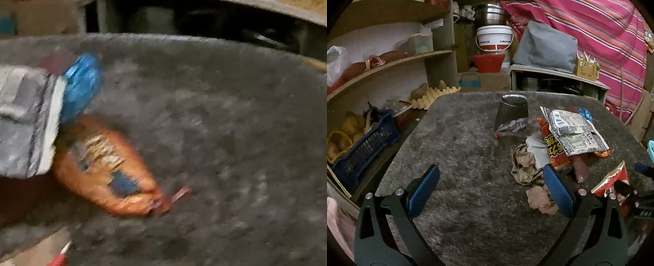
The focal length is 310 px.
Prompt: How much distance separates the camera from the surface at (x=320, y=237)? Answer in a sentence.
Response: I'd estimate 6.9 inches.

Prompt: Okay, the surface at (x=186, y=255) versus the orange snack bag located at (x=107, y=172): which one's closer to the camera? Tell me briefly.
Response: Should be the surface at (x=186, y=255).

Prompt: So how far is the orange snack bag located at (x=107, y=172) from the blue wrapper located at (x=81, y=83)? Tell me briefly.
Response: 2.4 inches or so.

